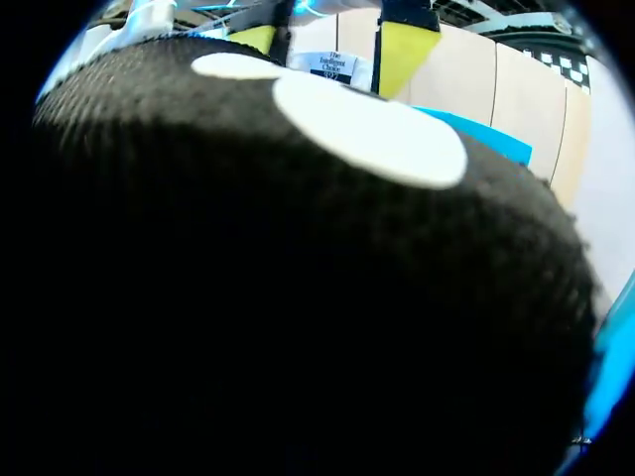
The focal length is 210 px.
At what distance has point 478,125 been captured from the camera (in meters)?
0.289

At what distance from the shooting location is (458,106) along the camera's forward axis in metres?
1.282

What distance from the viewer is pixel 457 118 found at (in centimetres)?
28.7

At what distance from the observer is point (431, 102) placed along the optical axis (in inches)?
53.38

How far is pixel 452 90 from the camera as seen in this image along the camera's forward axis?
3.958ft

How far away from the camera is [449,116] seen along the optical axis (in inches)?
11.42

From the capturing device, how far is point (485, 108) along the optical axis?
1177mm

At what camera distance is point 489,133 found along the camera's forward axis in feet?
0.969

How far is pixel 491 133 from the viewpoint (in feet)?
0.966
